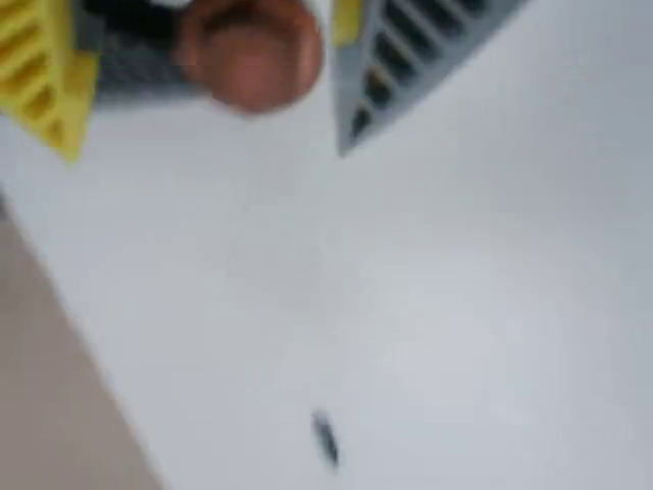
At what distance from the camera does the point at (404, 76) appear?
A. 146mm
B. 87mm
B
